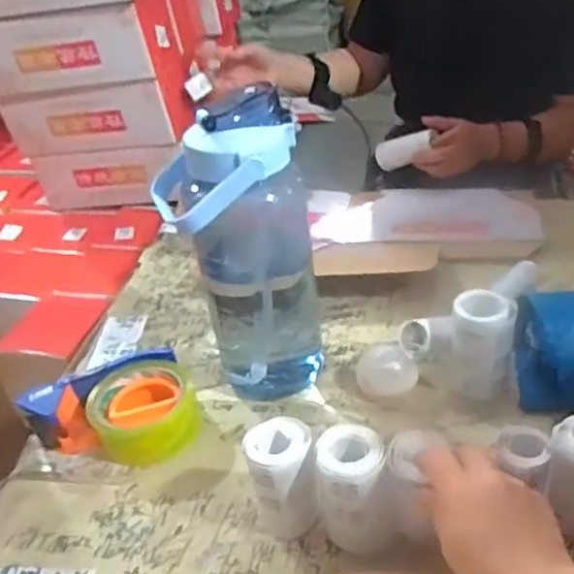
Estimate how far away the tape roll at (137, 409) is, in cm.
61.8
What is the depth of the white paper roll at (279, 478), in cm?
50.9
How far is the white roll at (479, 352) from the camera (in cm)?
62.2
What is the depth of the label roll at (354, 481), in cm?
49.8
